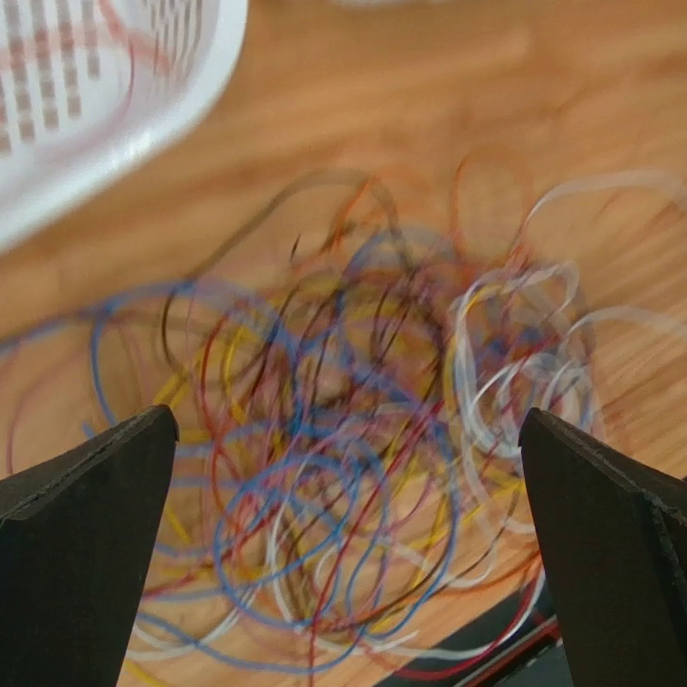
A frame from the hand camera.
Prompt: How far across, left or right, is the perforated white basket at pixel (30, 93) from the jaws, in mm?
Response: 143 millimetres left

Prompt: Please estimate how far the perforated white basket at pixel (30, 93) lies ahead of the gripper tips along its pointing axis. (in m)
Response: 0.180 metres

